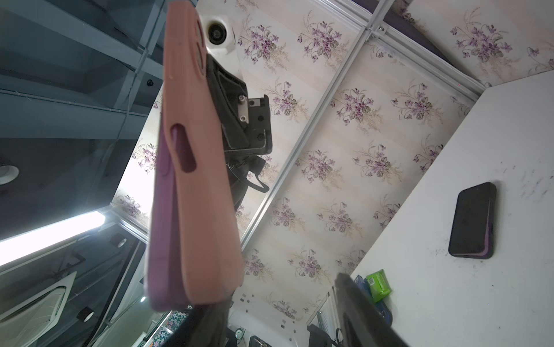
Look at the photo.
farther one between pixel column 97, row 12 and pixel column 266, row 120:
Pixel column 97, row 12.
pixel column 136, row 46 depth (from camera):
2.10 metres.
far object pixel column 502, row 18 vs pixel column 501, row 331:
Pixel column 502, row 18.
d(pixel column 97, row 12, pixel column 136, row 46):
0.46 metres.
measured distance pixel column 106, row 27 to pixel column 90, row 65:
0.42 metres.
